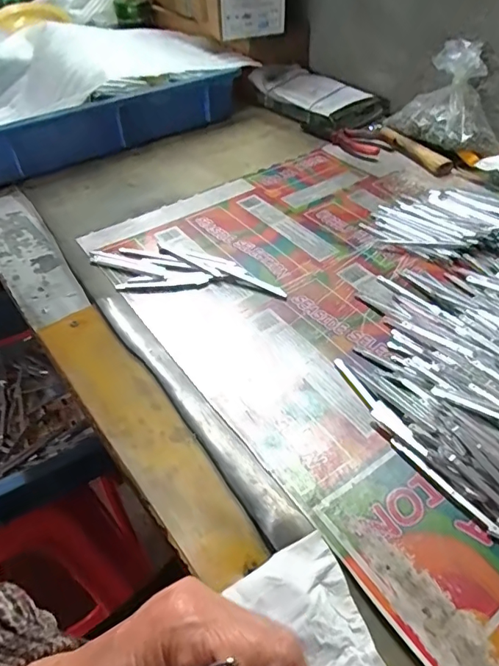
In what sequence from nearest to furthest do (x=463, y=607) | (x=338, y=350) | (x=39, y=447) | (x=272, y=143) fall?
(x=463, y=607) < (x=338, y=350) < (x=39, y=447) < (x=272, y=143)

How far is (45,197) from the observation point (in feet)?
2.059

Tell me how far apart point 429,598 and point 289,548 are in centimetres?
8.3

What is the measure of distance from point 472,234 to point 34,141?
0.548 metres

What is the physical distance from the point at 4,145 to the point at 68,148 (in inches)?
3.43

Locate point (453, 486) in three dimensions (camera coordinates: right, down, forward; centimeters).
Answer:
(13.4, 10.1, 31.9)

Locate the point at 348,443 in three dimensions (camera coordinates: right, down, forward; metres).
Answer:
(0.072, 0.080, 0.350)

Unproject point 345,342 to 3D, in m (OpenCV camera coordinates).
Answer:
(0.084, 0.009, 0.421)

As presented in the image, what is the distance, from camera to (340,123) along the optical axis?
714mm

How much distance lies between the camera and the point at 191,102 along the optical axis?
708 mm

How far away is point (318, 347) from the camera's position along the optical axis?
16.59 inches

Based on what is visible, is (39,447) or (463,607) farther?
(39,447)

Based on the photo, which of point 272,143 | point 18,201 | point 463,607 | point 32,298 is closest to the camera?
point 463,607

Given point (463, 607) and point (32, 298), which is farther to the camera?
point (32, 298)

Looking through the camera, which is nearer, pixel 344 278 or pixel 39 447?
pixel 344 278

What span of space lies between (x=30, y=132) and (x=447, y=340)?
1.817 feet

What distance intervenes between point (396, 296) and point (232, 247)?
18.5cm

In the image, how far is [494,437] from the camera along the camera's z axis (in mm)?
326

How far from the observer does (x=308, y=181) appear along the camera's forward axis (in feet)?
2.047

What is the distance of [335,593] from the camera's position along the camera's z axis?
279mm

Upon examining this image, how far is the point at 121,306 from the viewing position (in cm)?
46.2

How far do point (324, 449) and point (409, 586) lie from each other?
99 millimetres

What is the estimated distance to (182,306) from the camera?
17.98 inches
